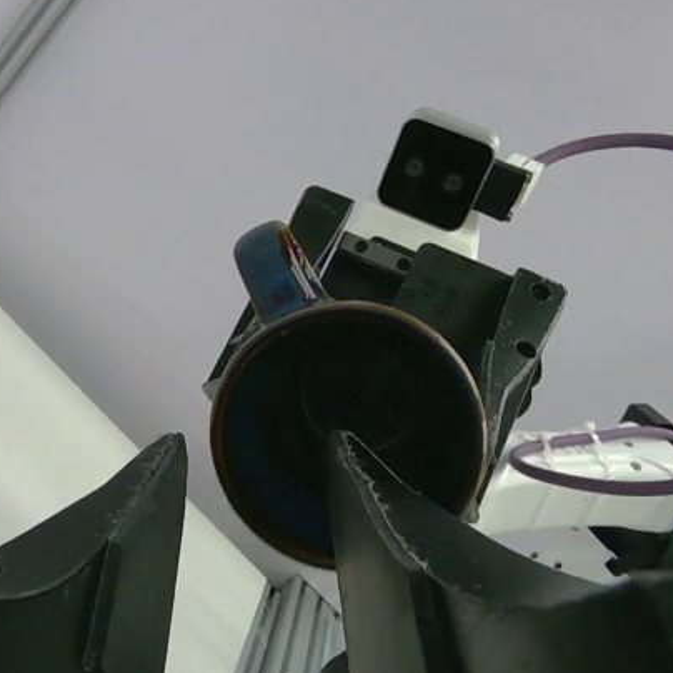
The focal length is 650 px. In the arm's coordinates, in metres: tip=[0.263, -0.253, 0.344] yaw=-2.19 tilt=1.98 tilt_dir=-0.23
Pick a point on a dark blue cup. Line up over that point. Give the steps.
Dark blue cup: pixel (329, 363)
Where the gripper would land: (231, 471)
Gap right in the picture: about 0.007 m
Gap up in the picture: about 0.022 m
Picture right, in the arm's axes = (cos(yaw), sin(yaw)) = (cos(-2.19), sin(-2.19)) = (-0.580, -0.814)
Picture up, in the arm's axes = (-sin(yaw), cos(yaw)) = (0.814, -0.580)
Move = gap right * picture right + gap up * picture up = 0.007 * (-0.580, -0.814) + 0.022 * (0.814, -0.580) = (0.014, -0.018) m
Target = tip + move = (0.263, -0.253) + (0.014, -0.018) = (0.277, -0.271) m
Distance to move = sqrt(0.014^2 + (-0.018)^2) = 0.023 m
Lined up before moving (within 0.02 m)? 0.023 >= 0.02, so no
